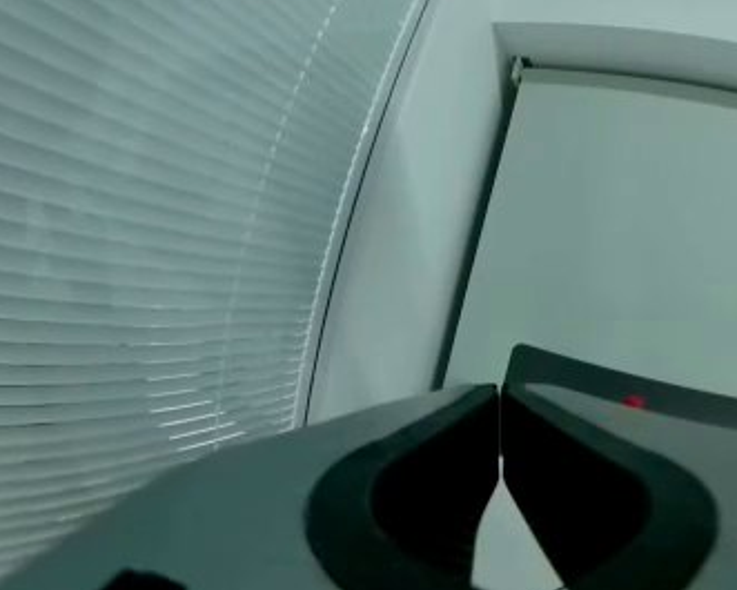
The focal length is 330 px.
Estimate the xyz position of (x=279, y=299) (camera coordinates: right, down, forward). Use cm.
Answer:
(-12.7, 0.8, 50.9)

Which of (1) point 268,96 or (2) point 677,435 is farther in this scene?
(1) point 268,96

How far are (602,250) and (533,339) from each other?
0.838ft

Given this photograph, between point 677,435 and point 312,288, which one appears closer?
point 677,435

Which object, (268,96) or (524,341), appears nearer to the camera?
(268,96)

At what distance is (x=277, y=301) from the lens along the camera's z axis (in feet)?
1.669

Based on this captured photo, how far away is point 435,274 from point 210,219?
19.38 inches

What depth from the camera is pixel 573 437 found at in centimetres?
6.9

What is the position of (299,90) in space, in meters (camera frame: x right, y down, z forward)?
(-0.106, -0.259, 0.405)

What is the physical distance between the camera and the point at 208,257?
0.410 metres

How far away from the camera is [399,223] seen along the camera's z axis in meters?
0.614

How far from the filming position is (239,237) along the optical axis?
0.431 metres

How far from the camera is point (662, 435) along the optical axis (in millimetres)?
58

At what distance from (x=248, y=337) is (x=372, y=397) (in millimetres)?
325

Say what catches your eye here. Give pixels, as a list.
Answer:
- window blinds [112, 134]

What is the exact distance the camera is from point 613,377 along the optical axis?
46.8 cm

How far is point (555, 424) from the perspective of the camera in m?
0.076

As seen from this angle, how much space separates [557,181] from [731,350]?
1.802 feet
